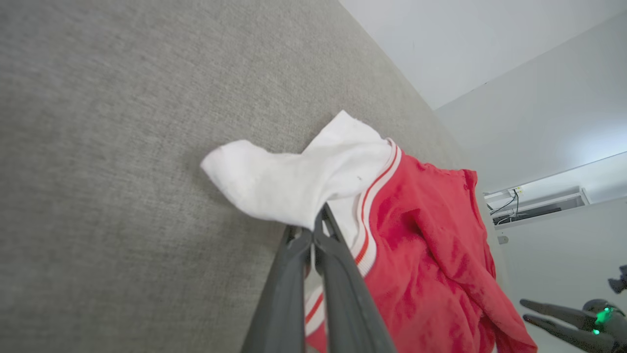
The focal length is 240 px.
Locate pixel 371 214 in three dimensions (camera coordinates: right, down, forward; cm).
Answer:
(4.0, 3.0, 16.4)

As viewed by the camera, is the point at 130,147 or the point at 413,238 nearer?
the point at 130,147

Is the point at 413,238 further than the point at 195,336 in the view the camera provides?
Yes

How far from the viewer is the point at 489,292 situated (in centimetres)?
21.6

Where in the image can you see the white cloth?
[294,182]

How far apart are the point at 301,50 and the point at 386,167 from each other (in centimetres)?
11.1

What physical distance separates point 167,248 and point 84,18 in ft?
0.34

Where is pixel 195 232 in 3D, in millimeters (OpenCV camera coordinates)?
(-50, 27, 102)

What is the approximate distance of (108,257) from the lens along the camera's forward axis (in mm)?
82

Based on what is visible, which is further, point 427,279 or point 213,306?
point 427,279

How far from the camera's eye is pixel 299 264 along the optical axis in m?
0.07

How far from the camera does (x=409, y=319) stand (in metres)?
0.16

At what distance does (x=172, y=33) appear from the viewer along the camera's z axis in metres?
0.12

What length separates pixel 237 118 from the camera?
0.13 meters

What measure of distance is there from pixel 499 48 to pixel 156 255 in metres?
0.80

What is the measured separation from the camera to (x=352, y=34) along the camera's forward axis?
266 mm

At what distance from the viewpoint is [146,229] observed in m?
0.09

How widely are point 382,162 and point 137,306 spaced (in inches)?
6.03
